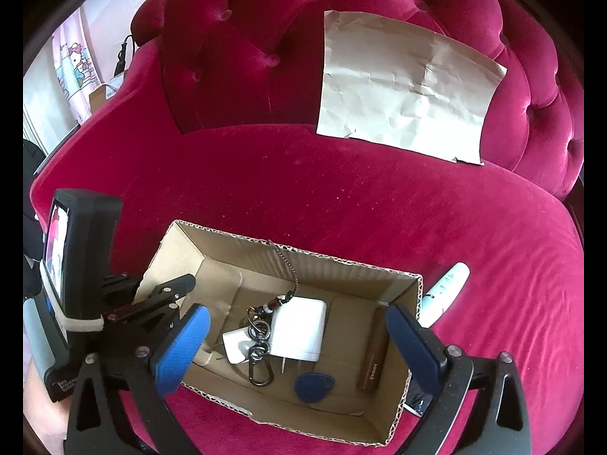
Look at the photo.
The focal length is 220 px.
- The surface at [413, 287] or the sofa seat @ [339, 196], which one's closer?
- The surface at [413, 287].
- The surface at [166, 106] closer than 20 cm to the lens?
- No.
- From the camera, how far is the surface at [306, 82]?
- Around 31 cm.
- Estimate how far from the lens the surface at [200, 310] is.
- Around 10 cm.
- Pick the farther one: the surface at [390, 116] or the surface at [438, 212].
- The surface at [390, 116].
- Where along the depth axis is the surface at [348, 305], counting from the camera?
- Around 19 cm.
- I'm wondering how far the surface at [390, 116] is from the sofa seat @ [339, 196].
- Around 19 cm.
